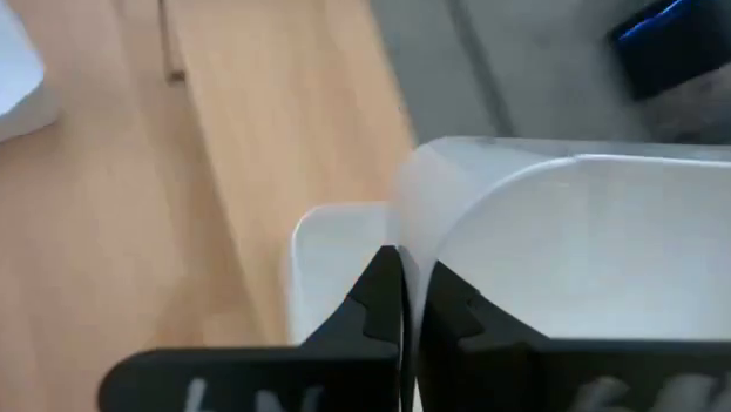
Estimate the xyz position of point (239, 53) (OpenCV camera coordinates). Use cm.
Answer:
(-11.2, -13.5, 33.4)

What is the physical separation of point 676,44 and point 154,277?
1973 millimetres

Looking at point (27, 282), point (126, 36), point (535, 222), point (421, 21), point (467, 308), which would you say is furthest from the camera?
point (421, 21)

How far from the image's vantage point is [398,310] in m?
0.071

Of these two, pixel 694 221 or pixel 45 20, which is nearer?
pixel 694 221

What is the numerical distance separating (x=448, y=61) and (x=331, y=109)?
117.1cm

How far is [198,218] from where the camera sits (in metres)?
0.432

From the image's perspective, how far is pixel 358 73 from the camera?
0.384 metres

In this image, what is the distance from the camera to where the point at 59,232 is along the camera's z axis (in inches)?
14.72

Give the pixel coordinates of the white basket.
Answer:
(405, 235)

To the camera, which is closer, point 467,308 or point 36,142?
point 467,308

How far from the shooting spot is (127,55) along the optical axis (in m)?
0.438

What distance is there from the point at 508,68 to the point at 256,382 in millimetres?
1680

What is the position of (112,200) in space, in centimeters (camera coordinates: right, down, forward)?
(-27.2, -0.6, 40.0)

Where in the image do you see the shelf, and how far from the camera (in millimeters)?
[327, 259], 338 millimeters

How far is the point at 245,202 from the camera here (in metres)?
0.307

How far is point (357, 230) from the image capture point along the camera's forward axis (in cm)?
34.7

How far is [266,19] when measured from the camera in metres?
0.353

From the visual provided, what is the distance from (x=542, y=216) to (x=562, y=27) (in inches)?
76.54
